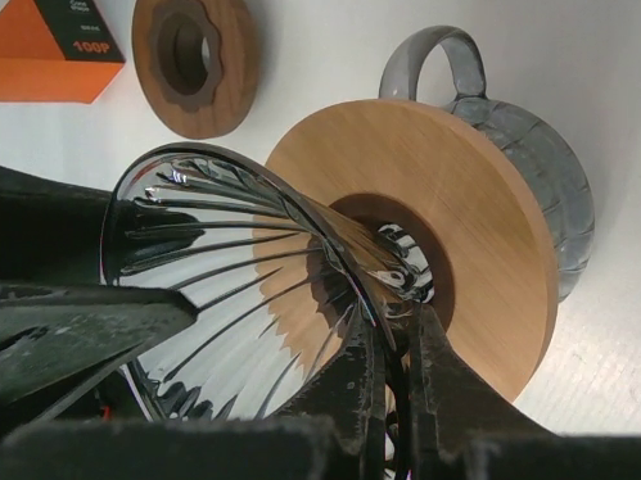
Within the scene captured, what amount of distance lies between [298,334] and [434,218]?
0.199 feet

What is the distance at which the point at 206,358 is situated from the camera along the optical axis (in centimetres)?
18.3

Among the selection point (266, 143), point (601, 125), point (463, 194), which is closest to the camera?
point (463, 194)

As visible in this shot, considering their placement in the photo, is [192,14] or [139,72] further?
[139,72]

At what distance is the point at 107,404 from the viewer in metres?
0.529

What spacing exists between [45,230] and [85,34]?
28.4 centimetres

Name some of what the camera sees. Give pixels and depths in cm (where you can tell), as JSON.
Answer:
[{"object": "round wooden plate", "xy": [474, 213], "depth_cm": 15.6}, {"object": "loose wooden ring", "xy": [194, 49]}, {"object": "dripper", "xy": [230, 265], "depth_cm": 18.0}, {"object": "glass jug", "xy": [545, 181]}]

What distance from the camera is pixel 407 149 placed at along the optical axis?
6.48 inches

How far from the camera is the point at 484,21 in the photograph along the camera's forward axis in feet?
0.808

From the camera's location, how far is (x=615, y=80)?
0.707 ft

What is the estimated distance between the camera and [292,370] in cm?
18.7

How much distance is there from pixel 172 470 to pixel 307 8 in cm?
30.9

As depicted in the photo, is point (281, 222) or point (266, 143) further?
point (266, 143)

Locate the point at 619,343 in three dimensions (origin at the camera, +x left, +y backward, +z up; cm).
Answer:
(-14.1, -24.2, -4.9)

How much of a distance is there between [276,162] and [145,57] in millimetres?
207

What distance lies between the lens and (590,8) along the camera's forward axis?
0.707 feet

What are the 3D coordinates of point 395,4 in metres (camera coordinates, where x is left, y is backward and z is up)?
(-0.037, -0.273, 0.117)

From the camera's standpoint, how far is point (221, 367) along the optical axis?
0.184 metres
